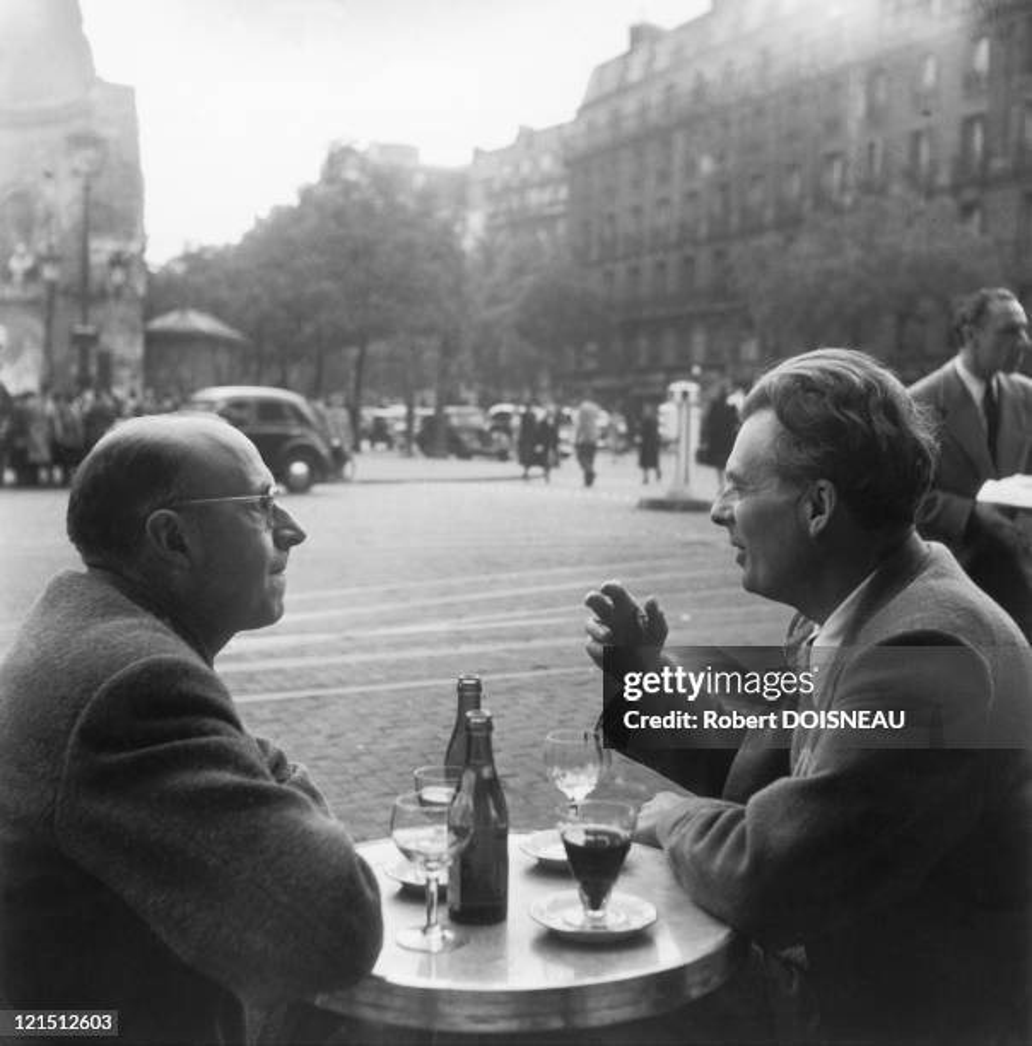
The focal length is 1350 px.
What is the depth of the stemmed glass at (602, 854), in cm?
195.4
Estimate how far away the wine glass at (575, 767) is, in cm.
229.5
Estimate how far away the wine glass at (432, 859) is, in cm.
197.6
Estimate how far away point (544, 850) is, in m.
2.301
